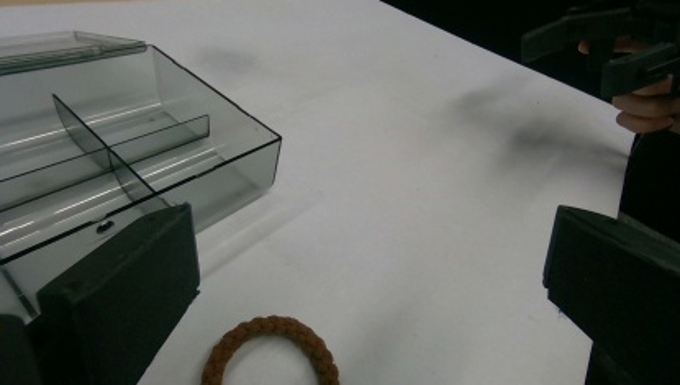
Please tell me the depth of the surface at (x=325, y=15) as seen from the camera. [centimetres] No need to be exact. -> 48
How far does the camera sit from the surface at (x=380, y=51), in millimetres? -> 434
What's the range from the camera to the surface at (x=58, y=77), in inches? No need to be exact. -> 8
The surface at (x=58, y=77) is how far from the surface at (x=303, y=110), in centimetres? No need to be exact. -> 16
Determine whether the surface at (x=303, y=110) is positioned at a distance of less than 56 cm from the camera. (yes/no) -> yes
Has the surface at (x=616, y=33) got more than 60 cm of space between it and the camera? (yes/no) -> no
